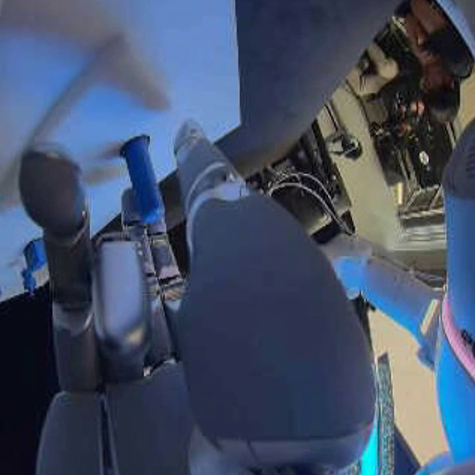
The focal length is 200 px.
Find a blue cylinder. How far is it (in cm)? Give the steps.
Position in the image: (150, 204)
Endpoints: (133, 138), (151, 222)
Apparent span = √((151 - 133)² + (222 - 138)²) = 86 px
True span ≈ 4.7 cm
Depth = focal length × true span / apparent span = 200 × 4.7 / 86 = 10.9 cm
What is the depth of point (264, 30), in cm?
9.8
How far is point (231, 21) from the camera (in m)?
0.079
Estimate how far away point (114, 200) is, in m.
0.185
